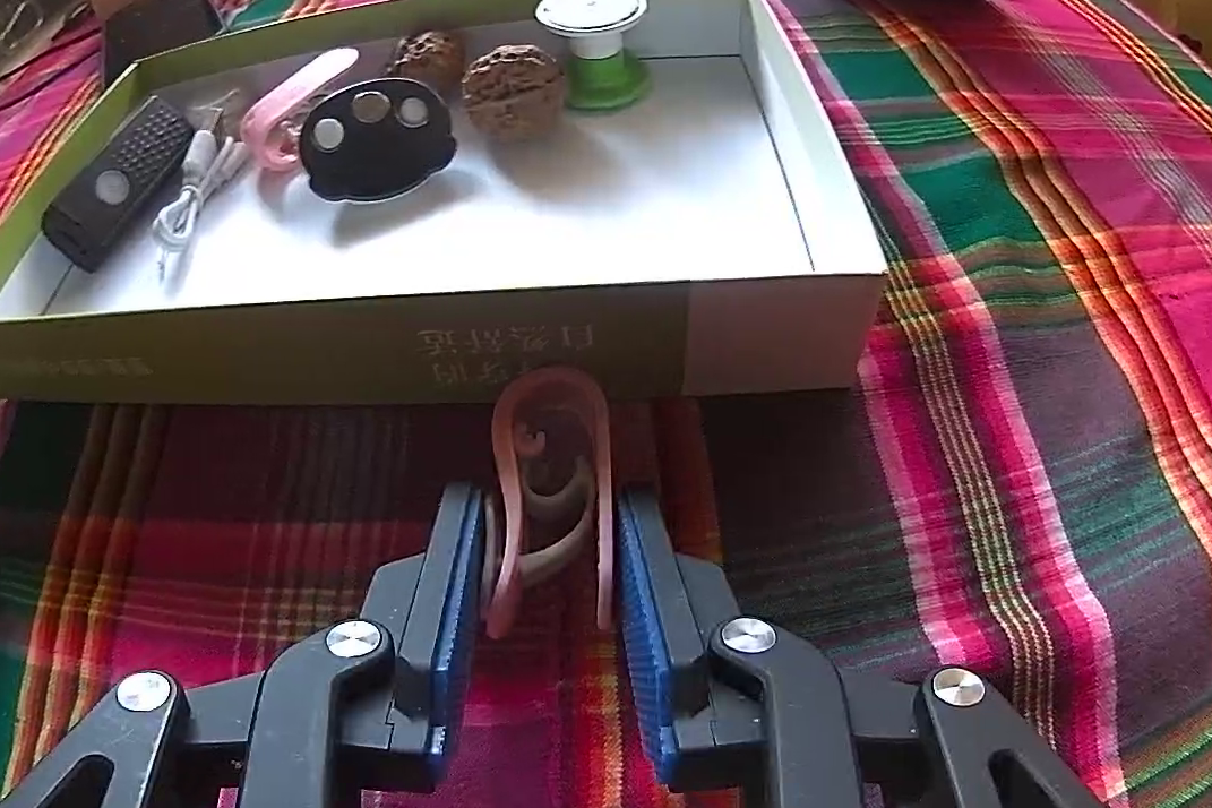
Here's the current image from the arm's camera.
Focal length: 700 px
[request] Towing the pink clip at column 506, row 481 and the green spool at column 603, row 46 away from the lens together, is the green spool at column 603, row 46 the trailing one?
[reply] no
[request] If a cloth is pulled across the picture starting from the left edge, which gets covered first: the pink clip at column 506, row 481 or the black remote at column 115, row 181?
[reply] the black remote
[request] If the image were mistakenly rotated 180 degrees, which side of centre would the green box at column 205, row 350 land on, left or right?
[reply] right
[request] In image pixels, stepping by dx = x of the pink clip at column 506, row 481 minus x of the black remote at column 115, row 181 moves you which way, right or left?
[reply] right
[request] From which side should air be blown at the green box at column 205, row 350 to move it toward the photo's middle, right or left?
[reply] left
